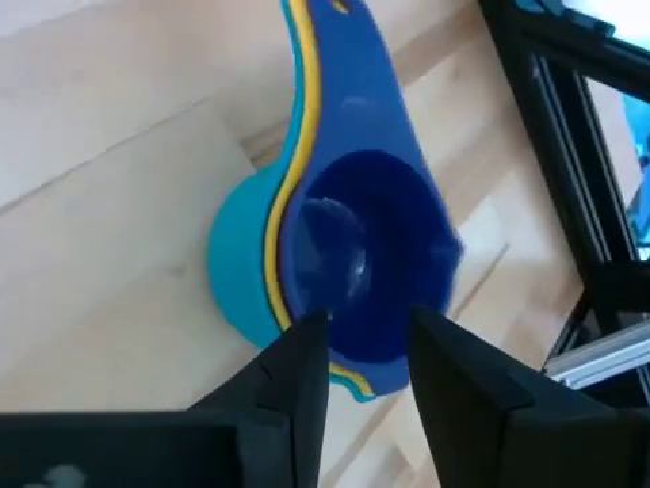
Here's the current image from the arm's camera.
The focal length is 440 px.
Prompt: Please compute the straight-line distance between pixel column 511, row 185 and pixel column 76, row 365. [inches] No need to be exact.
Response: 11 inches

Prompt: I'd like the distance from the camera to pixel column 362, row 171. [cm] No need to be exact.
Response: 17 centimetres

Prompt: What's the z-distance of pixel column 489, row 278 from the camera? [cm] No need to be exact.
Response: 30 centimetres

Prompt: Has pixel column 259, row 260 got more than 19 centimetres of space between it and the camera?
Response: no

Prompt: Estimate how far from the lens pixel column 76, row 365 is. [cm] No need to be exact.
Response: 14 centimetres

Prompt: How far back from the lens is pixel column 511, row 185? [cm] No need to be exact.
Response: 32 centimetres

